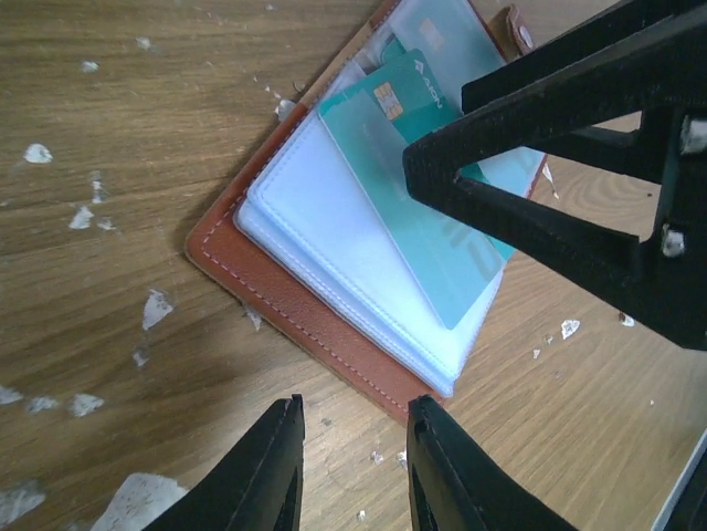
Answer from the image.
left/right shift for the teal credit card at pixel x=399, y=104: 1.5 cm right.
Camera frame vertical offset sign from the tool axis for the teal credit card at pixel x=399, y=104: Up.
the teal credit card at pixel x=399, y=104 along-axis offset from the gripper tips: 8.3 cm.
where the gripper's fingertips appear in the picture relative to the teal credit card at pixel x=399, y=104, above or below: Below.
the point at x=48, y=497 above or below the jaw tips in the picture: Below.
